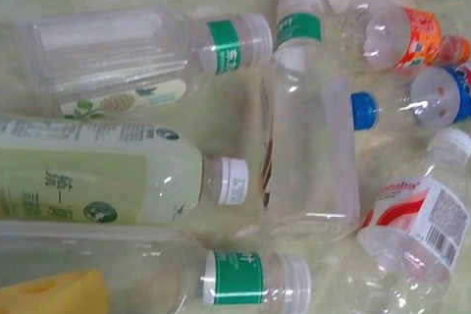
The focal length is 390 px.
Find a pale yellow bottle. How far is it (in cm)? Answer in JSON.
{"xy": [128, 173], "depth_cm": 20.3}
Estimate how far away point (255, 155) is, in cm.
29.8
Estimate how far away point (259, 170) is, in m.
0.294
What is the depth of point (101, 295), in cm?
9.3
